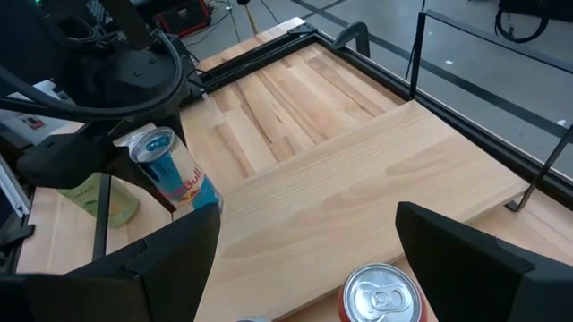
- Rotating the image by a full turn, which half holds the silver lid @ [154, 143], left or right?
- left
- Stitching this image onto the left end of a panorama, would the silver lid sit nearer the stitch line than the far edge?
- no
